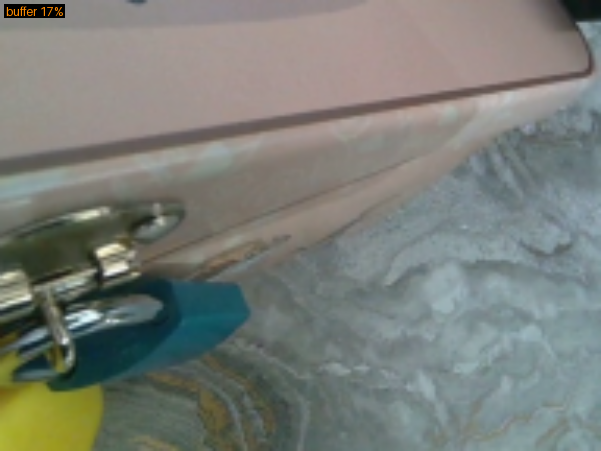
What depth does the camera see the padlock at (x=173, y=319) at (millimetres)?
80
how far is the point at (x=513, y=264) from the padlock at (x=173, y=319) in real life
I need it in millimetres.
164
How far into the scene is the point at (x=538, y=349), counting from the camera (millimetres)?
193
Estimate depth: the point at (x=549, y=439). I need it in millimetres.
177
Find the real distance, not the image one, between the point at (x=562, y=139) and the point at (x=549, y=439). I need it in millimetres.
165
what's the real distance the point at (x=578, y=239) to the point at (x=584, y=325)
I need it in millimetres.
46
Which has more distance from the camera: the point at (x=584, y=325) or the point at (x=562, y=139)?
point at (x=562, y=139)
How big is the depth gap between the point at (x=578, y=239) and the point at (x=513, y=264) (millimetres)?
33
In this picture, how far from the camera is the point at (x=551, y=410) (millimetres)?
183
